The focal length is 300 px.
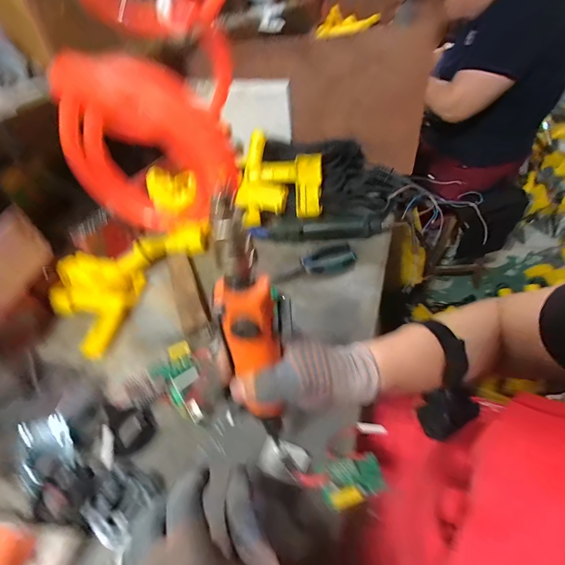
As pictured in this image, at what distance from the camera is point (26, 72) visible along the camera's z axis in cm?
41.5

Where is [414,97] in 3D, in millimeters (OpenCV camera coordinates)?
(302, -423, 689)

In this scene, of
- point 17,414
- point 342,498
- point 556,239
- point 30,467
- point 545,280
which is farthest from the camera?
point 556,239

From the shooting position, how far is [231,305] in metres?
0.192

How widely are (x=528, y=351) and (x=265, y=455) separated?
285mm

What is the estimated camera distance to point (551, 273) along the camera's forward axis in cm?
136.1

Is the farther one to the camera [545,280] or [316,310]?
[545,280]

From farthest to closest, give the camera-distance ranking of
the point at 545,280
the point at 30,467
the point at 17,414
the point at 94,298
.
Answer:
1. the point at 545,280
2. the point at 94,298
3. the point at 17,414
4. the point at 30,467

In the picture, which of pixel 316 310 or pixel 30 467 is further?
pixel 316 310

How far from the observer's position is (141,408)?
374 millimetres

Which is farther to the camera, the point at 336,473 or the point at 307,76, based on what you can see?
the point at 307,76

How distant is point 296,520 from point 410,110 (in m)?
0.842

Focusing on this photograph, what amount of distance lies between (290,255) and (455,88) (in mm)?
823

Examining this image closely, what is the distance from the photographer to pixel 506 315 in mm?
298

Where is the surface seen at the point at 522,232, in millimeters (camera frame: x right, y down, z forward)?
(1285, -269, 1614)

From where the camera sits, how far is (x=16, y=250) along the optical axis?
471 millimetres

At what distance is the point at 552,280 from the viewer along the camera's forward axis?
1338mm

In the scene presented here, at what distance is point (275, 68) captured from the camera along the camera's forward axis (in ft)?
2.184

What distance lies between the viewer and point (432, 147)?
1049mm

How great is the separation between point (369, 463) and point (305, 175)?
477 millimetres

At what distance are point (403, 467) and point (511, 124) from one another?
112.3 centimetres

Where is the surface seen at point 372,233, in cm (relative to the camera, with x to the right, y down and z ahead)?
(16.4, -9.0, 55.0)

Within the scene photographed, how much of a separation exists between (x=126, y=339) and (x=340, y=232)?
404 millimetres
